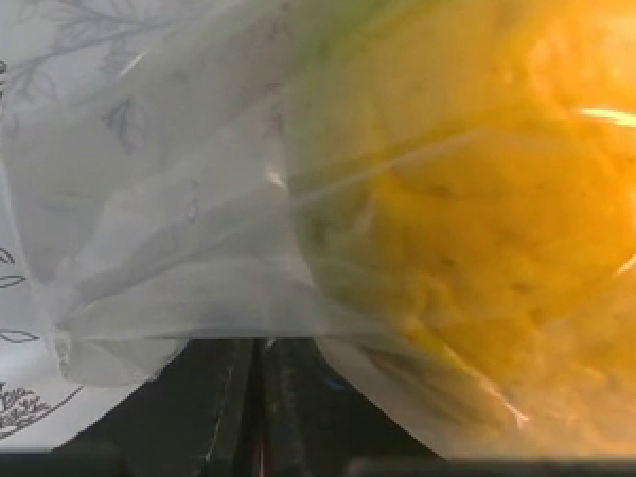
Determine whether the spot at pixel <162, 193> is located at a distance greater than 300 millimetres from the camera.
No
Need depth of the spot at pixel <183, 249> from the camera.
~134 millimetres
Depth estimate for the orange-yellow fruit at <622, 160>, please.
~93 millimetres
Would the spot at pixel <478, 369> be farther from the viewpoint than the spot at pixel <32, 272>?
No
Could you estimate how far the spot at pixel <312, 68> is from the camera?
~111 millimetres
